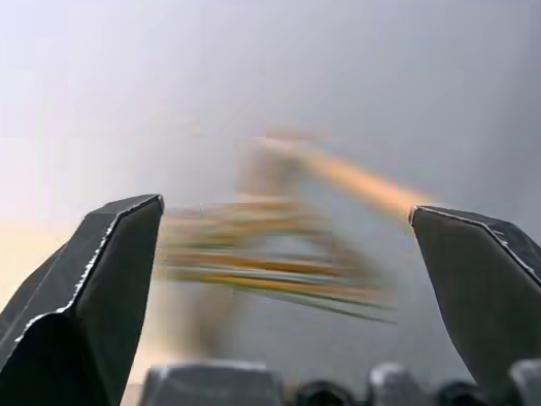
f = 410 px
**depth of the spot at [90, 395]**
~6.7 cm

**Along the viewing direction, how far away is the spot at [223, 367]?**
~5.3 cm

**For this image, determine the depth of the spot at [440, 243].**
~9.5 cm

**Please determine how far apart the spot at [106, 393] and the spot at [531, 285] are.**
~7.2 cm

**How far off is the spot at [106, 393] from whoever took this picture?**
~6.7 cm

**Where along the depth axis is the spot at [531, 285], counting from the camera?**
~6.6 cm

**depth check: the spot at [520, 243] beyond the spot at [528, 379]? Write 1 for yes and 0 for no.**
1

